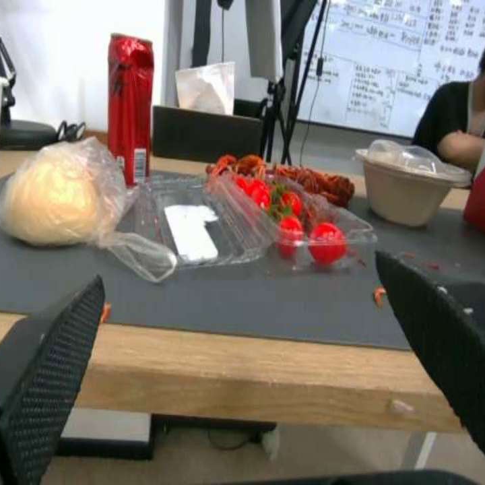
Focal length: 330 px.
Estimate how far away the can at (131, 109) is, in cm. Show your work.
True size ~ 5.2 cm
Edge pixels: (108, 109), (149, 109)
Size in the image = 149 - 108 = 41 px
Depth = focal length * true size / size in the image = 330 * 5.2 / 41 = 41.9 cm
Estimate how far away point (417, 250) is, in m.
0.371
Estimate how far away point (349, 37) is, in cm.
233.9
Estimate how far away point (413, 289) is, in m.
0.096
